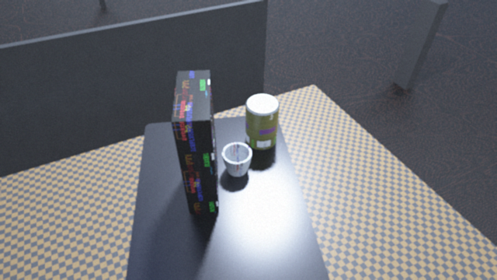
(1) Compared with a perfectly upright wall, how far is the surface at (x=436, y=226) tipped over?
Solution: 90 degrees.
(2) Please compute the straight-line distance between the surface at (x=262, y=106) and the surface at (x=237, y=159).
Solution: 129 mm.
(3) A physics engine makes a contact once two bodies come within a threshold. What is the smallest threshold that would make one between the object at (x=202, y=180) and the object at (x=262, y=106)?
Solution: 84 mm.
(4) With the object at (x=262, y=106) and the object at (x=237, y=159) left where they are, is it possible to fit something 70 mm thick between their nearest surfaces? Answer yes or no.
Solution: No.
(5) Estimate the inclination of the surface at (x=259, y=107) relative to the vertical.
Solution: 90 degrees.
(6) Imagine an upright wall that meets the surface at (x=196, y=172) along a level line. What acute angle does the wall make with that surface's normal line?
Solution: 90 degrees.
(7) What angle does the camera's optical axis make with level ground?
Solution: 44 degrees.
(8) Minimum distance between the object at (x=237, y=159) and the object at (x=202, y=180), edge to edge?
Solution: 12 mm.
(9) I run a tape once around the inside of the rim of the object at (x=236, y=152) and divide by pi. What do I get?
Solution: 53 mm.
